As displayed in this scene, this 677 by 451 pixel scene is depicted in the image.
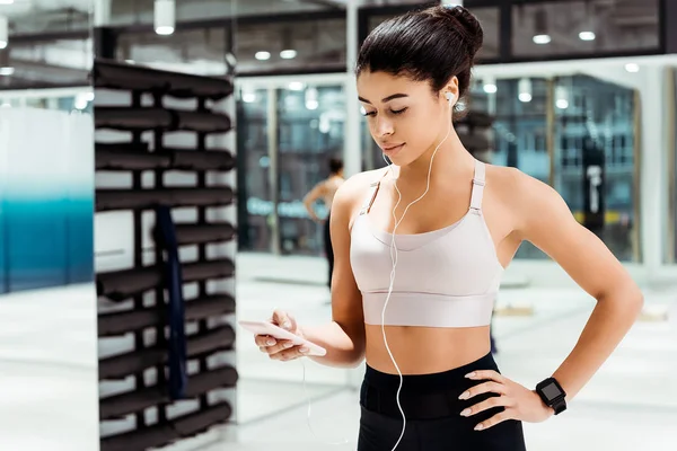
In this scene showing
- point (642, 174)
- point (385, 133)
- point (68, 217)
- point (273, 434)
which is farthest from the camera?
point (642, 174)

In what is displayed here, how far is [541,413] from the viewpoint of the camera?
1.82 meters

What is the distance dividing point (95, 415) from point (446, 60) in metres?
3.11

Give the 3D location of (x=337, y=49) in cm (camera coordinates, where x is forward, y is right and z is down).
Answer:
(680, 0, -121)

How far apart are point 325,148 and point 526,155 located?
1.61 meters

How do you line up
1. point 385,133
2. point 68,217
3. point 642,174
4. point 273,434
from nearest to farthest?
1. point 385,133
2. point 68,217
3. point 273,434
4. point 642,174

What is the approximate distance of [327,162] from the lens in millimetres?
6887

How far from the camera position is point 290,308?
6.43 m

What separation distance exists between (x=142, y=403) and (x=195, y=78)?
1.73m

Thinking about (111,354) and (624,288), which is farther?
(111,354)

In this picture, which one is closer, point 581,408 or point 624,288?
point 624,288

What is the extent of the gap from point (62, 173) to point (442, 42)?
2.69 metres

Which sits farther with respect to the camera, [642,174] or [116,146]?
[642,174]

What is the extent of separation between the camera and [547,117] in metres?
7.48

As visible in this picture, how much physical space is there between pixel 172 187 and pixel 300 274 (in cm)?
171

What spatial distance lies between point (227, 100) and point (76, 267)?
66.6 inches

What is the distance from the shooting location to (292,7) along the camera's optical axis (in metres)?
6.39

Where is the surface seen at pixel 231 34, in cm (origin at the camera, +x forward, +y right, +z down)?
(566, -61, -109)

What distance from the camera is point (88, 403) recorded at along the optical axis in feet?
14.2

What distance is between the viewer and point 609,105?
7.14 metres

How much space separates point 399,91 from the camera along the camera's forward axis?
1.73m

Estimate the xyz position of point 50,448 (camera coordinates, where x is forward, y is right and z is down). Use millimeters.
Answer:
(4129, -1203, 930)

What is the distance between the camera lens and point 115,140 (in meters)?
4.65
